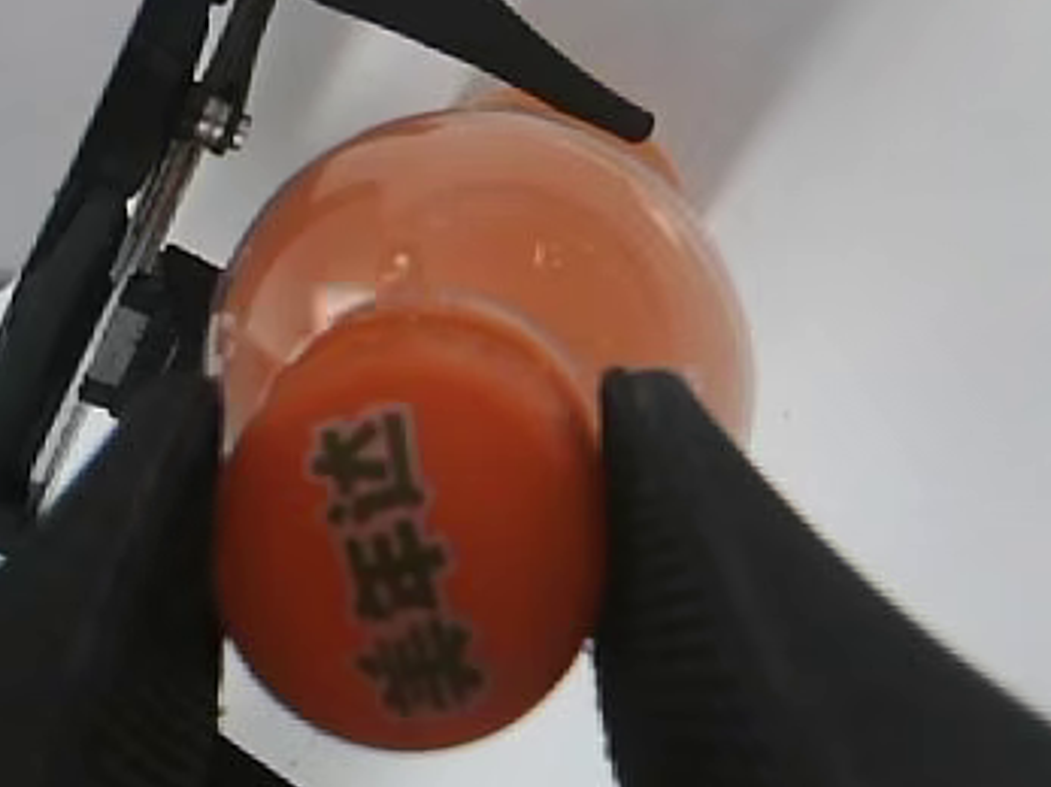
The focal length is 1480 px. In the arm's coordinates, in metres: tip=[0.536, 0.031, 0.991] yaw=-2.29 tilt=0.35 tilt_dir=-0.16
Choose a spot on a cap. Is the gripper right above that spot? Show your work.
Cap: at (410, 567)
Going straight down, the gripper lands at: (417, 488)
Gap right in the image ≈ 0.003 m
Gap up in the image ≈ 0.000 m
Image right, in the arm's axes = (cos(yaw), sin(yaw)) = (cos(-2.29), sin(-2.29)) = (-0.659, -0.752)
Image up, in the arm's axes = (-sin(yaw), cos(yaw)) = (0.752, -0.659)
Move = gap right · image right + gap up · image up = 0.003 · (-0.659, -0.752) + 0.000 · (0.752, -0.659) = (-0.002, -0.002) m
Goal = tip + move = (0.536, 0.031) + (-0.002, -0.002) = (0.534, 0.029) m
Length of the move = √((-0.002)² + (-0.002)²) = 0.003 m
Lined up (within 0.02 m)? 0.003 < 0.02, so yes
